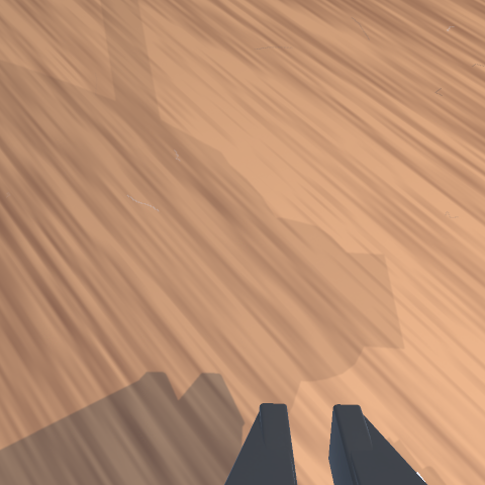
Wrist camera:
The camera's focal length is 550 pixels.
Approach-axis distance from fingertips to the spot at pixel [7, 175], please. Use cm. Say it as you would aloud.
Fourteen centimetres.
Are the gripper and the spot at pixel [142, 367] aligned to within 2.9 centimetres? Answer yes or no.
No.
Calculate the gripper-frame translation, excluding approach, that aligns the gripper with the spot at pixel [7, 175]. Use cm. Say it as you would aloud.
Left thirteen centimetres, up three centimetres.
